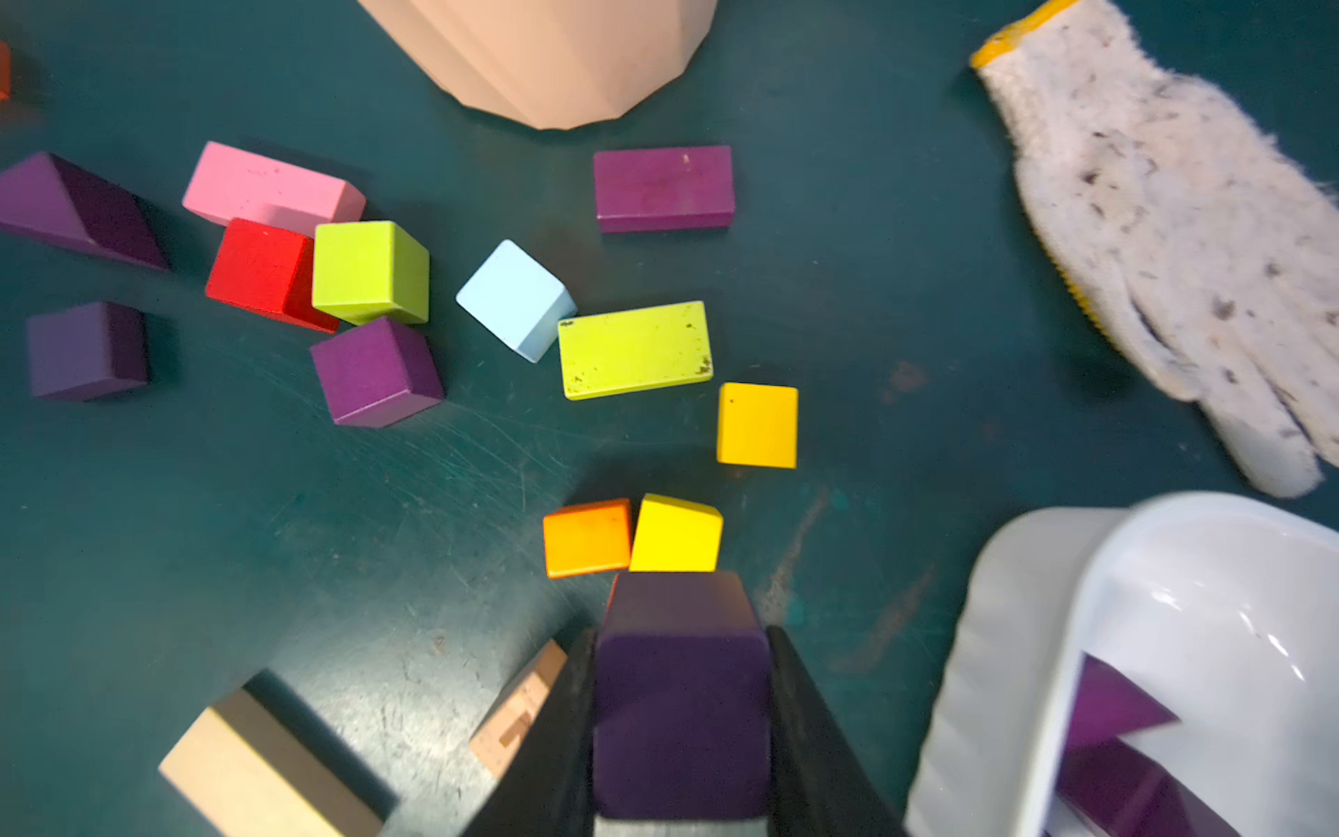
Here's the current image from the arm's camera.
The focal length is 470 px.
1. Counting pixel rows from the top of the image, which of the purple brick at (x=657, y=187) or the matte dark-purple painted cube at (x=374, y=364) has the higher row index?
the matte dark-purple painted cube
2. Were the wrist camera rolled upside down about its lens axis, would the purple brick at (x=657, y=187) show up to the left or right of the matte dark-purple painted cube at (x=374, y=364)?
left
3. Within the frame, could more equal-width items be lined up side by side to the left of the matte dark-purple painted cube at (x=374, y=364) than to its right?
no
